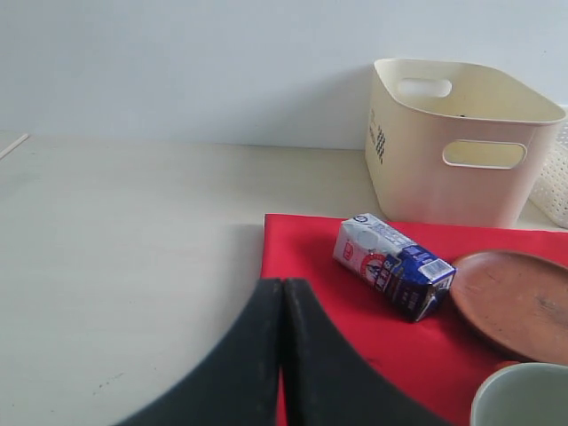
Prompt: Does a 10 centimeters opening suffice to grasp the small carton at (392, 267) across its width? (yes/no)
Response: yes

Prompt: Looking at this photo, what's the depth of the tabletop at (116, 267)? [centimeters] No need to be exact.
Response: Estimated at 44 centimeters.

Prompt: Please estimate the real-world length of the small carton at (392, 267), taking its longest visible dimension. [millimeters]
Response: It comes to about 106 millimeters.

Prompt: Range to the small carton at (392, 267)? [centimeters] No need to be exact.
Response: About 37 centimeters.

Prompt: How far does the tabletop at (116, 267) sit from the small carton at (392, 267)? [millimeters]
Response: 266 millimeters

